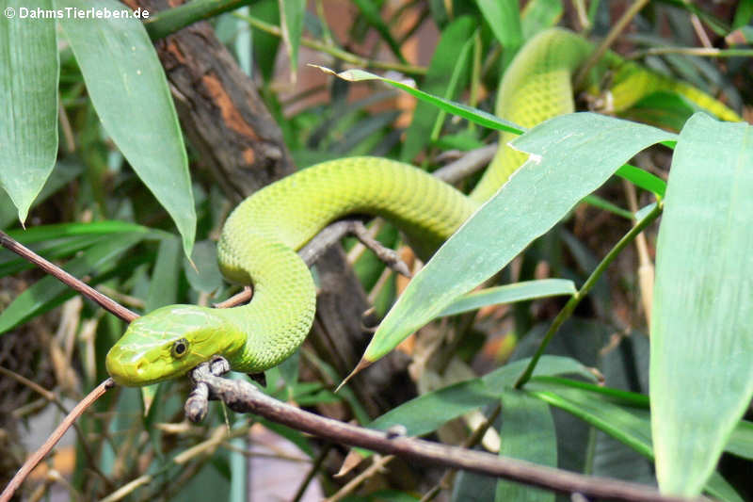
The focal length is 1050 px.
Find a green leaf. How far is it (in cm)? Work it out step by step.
Position in the image: (516, 212)
Opposite edges: (363, 356), (626, 121)
Span in pixels = sqrt((626 - 363)^2 + (356 - 121)^2) = 353 px
True span ≈ 11.9 cm
Distance from the camera = focal length * true span / span in pixels = 1050 * 11.9 / 353 = 35.4 cm
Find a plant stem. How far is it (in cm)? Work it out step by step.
Position in the image: (585, 289)
Opposite edges: (514, 385), (659, 201)
Span in pixels = sqrt((659 - 514)^2 + (385 - 201)^2) = 234 px
True span ≈ 9.8 cm
Distance from the camera = focal length * true span / span in pixels = 1050 * 9.8 / 234 = 44.0 cm
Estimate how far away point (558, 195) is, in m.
0.358
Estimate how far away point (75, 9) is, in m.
0.469
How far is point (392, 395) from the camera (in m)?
0.659
